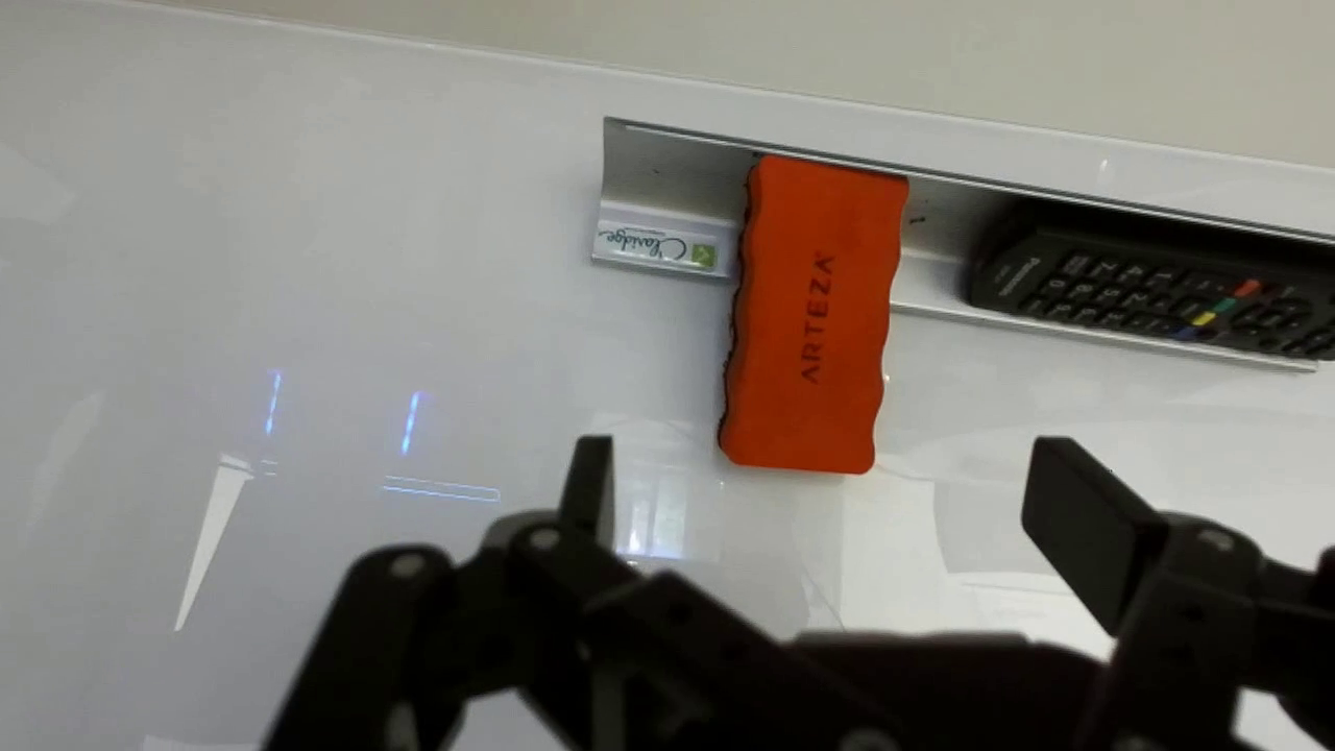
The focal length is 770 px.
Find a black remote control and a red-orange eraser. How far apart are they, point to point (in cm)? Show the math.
Black remote control: pixel (1082, 267), depth ≈ 29.2 cm
Red-orange eraser: pixel (804, 384), depth ≈ 27.7 cm
Offset in the image plane ≈ 11.7 cm
Depth offset = 29.2 − 27.7 = 1.5 cm
Total distance = √(offset in the image plane² + depth offset²) = √(11.7² + 1.5²) = 11.8 cm
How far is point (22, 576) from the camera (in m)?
0.280
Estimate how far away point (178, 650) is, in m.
0.281
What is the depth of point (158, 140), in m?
0.321
